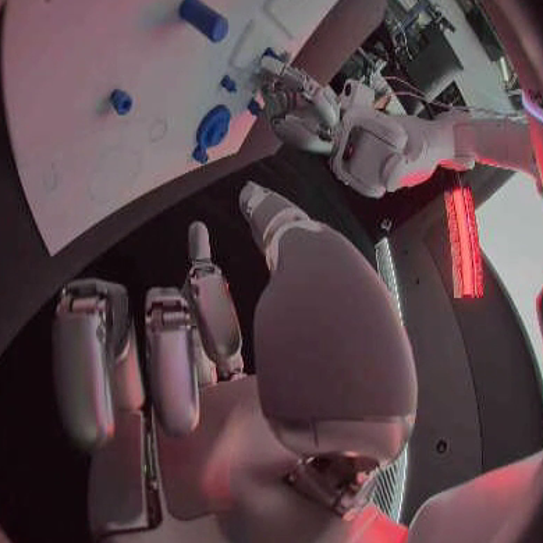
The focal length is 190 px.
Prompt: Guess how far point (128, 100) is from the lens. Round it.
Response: Somewhere near 3 in.

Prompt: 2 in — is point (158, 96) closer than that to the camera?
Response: nope

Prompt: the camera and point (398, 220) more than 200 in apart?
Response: nope

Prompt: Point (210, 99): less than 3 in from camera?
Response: nope

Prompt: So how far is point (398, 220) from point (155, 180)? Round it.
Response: Looks like 121 in.

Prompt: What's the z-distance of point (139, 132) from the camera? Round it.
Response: The camera is 5 in from point (139, 132).

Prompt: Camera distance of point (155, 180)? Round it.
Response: Roughly 8 in.

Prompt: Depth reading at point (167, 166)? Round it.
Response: It's roughly 9 in from the lens.

